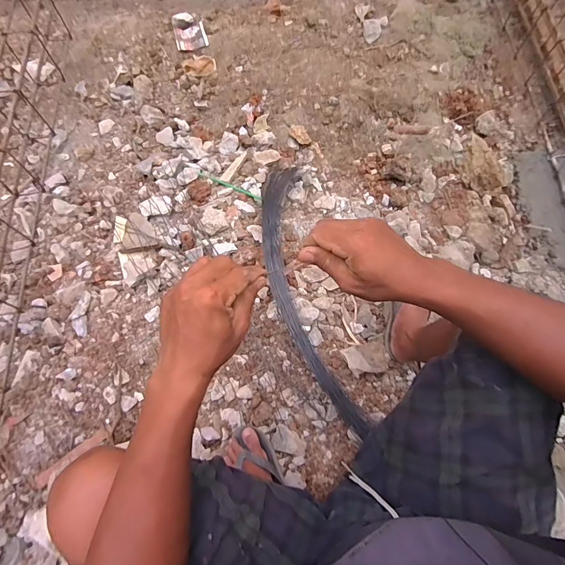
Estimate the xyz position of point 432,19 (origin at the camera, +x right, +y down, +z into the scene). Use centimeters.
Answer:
(51.4, -90.2, 120.4)

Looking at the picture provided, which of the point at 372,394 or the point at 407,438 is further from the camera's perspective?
the point at 372,394

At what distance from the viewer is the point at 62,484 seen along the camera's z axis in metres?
0.36

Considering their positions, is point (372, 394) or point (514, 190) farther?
point (514, 190)

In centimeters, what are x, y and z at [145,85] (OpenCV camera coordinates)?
(-45.6, -65.4, 117.1)

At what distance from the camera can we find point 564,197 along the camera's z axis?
3.477 ft

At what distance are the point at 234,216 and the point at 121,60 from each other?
2.364 ft

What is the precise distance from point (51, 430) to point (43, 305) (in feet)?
1.02

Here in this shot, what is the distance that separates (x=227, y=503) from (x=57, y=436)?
0.58 metres

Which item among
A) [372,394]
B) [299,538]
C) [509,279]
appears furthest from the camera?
[509,279]

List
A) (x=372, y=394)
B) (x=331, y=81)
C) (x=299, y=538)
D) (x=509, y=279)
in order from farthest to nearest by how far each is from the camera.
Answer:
1. (x=331, y=81)
2. (x=509, y=279)
3. (x=372, y=394)
4. (x=299, y=538)

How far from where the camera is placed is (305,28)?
1.17 metres

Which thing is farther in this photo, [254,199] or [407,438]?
[254,199]

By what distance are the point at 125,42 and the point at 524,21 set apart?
1.40 m

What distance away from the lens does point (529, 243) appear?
103.3cm

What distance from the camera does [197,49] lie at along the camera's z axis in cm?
118.3

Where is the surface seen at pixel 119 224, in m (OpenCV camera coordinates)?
(-0.470, -0.166, 1.011)

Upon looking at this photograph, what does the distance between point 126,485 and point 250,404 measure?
0.52m

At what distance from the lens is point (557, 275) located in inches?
39.11

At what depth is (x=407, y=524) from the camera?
411 millimetres

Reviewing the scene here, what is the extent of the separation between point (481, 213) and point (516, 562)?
2.977 ft

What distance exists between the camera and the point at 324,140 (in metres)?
1.09

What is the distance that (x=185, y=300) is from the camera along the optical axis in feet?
1.10
